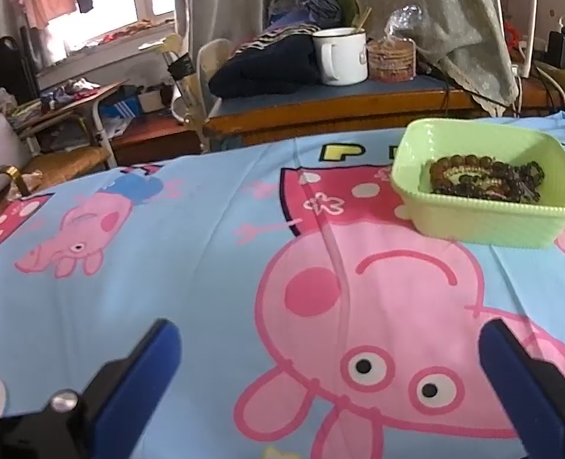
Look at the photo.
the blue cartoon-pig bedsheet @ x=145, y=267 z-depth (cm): 32.5
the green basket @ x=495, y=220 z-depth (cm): 24.3
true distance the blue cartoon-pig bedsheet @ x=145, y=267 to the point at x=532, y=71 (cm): 66.9
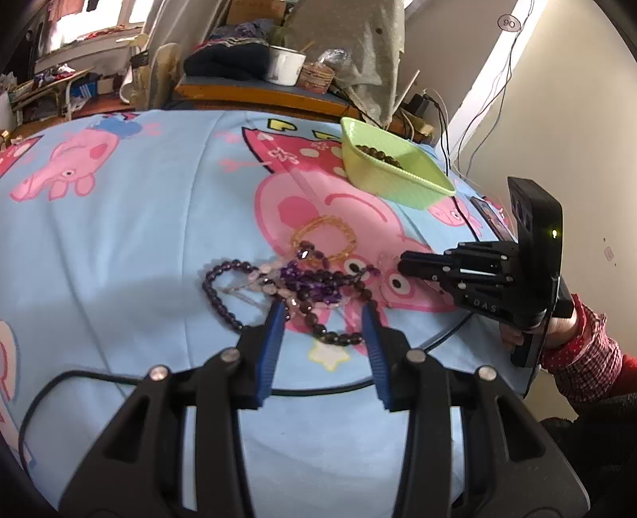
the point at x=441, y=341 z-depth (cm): 18.8
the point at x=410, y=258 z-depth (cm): 22.4
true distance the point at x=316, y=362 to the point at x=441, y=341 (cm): 11.8
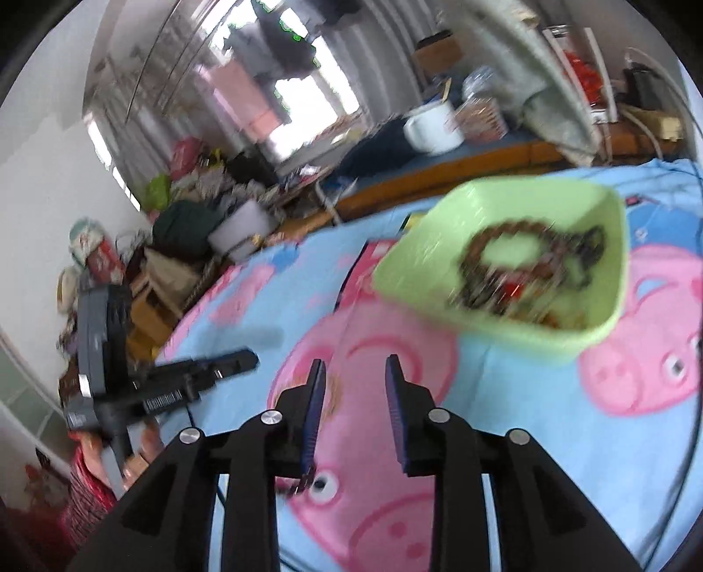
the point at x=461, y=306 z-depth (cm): 19.6
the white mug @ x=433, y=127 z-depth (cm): 36.5
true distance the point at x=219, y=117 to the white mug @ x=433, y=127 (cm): 227.0
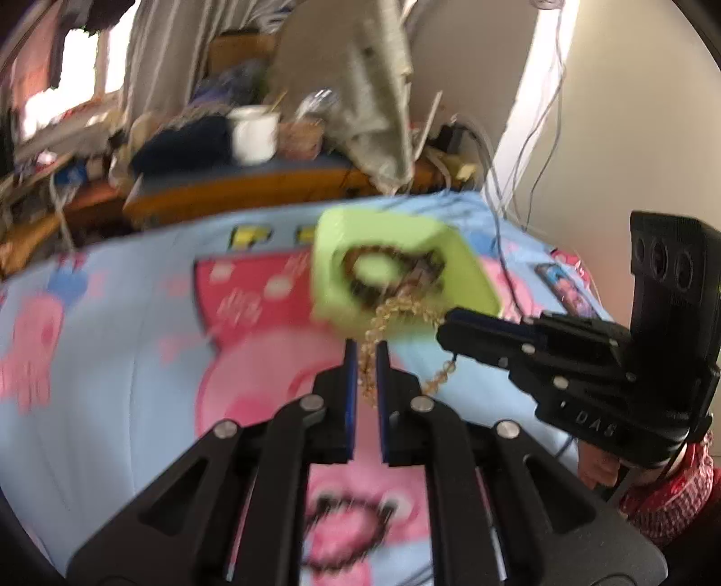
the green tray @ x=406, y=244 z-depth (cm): 34.0
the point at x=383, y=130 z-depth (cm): 41.2
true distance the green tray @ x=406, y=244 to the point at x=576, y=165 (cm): 47.6
